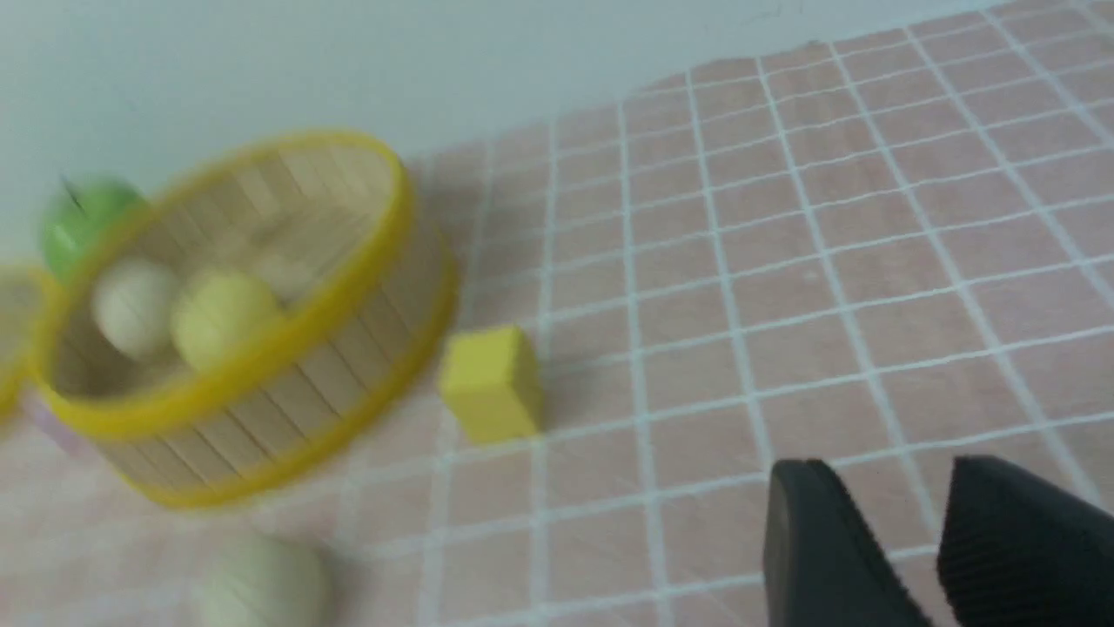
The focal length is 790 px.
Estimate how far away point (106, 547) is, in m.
0.375
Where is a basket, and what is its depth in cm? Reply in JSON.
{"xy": [299, 212], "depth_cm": 47.6}
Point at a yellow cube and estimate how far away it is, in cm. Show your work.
Position in the image: (489, 384)
Edge pixels: (480, 332), (499, 441)
Size in pixels = sqrt((499 - 480)^2 + (441 - 332)^2) = 111 px
Real size: about 4.8 cm
Distance from the camera = focal length * real size / size in pixels = 790 * 4.8 / 111 = 34.2 cm
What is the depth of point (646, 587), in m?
0.275
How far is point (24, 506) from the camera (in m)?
0.418
